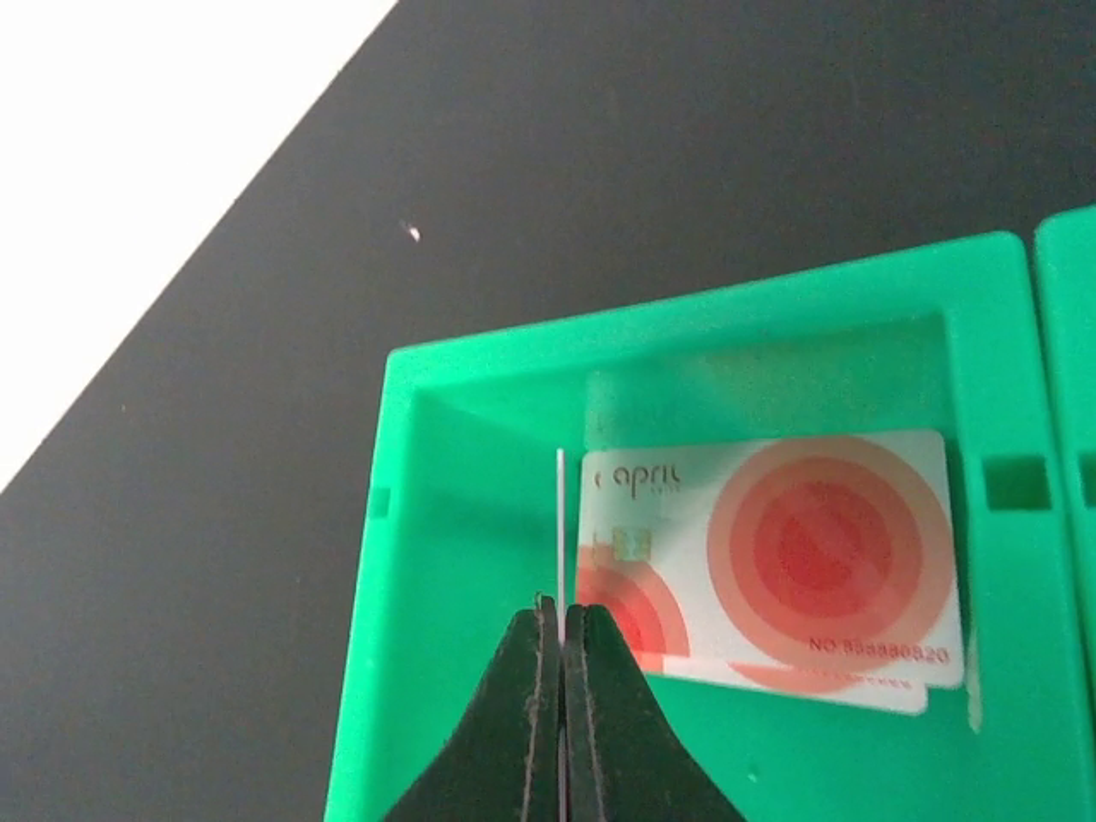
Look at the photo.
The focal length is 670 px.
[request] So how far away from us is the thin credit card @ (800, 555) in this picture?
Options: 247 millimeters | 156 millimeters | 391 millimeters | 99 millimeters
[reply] 156 millimeters
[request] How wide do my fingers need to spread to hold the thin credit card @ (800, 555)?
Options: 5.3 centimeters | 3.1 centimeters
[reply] 5.3 centimeters
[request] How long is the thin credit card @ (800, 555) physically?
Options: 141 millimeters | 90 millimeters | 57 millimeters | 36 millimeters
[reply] 90 millimeters
